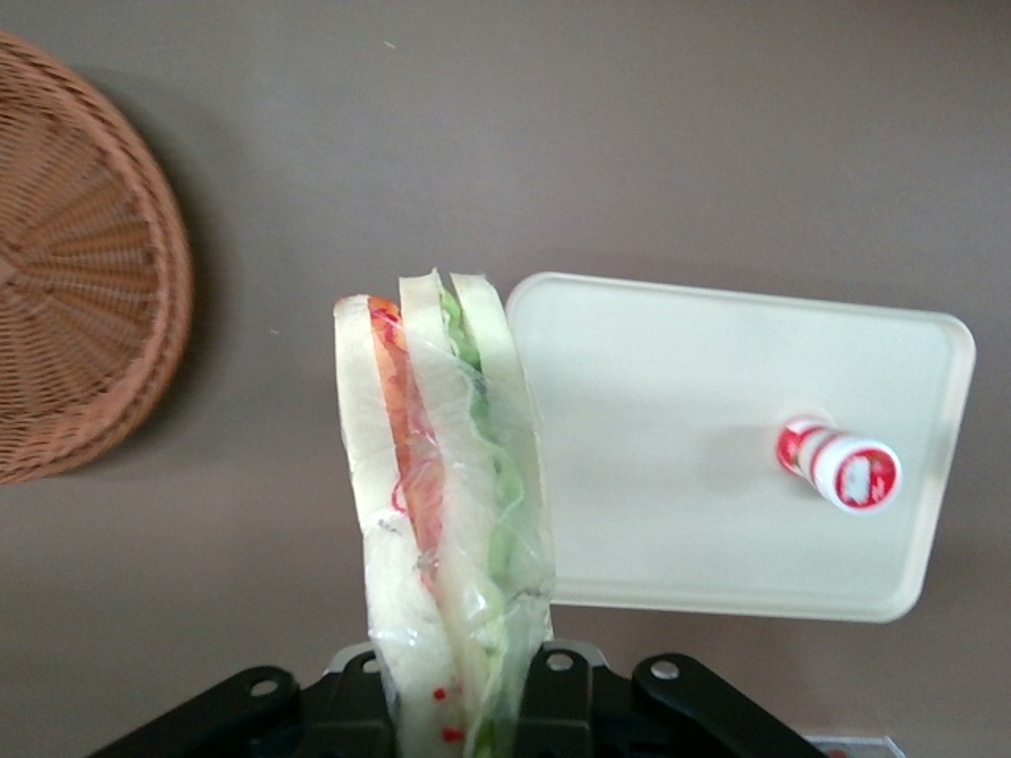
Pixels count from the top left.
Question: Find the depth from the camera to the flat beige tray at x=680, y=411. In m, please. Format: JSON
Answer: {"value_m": 0.489}

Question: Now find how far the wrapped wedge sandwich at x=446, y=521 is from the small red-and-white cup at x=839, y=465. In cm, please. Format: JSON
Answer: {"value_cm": 37.8}

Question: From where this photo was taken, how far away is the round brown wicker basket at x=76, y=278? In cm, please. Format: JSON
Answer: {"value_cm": 43.1}

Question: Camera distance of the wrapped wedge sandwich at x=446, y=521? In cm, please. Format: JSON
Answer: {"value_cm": 12.7}

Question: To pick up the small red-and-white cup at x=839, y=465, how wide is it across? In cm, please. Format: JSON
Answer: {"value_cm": 4.8}

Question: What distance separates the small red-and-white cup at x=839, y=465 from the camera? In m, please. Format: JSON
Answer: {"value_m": 0.418}

